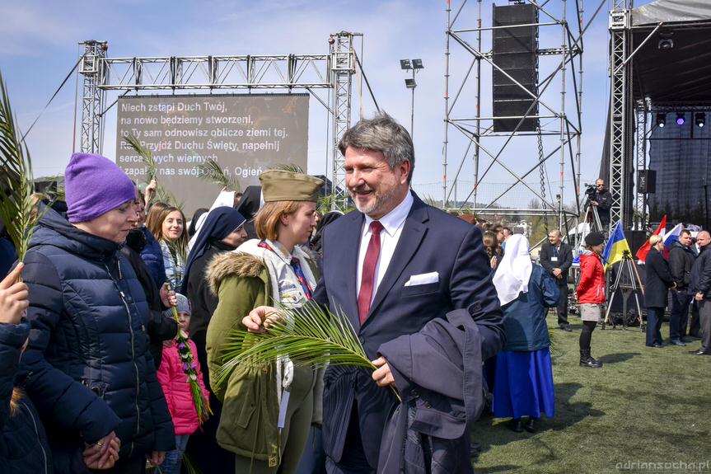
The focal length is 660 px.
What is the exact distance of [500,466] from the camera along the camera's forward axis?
523cm

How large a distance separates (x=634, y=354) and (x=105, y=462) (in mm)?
9681

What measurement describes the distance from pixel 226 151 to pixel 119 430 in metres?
18.0

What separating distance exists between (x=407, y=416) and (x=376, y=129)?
1.01 m

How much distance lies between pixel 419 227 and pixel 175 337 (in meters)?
1.66

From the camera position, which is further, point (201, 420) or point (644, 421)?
point (644, 421)

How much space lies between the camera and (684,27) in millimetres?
12664

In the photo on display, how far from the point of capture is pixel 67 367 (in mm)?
2348

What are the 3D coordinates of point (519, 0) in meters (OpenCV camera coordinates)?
(3.77, -5.43, 15.12)

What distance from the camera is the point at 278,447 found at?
298cm

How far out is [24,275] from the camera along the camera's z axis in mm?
2219

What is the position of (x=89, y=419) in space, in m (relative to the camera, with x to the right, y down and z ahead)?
(-0.90, 0.62, 2.23)

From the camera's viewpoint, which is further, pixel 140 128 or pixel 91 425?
pixel 140 128

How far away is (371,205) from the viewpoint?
94.0 inches

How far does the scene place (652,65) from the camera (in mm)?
16000

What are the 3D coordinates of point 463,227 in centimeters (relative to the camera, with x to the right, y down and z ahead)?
(38, -3, 229)

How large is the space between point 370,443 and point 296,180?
1.37 meters

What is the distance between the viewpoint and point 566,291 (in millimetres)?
13203

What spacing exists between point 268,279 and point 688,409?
19.1 feet

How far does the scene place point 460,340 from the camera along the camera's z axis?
204 cm

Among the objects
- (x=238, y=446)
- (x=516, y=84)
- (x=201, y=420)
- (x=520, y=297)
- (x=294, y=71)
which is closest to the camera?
(x=238, y=446)

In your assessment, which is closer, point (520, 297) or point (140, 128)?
point (520, 297)

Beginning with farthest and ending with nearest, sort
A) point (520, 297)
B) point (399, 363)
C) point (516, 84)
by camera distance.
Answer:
point (516, 84) > point (520, 297) > point (399, 363)
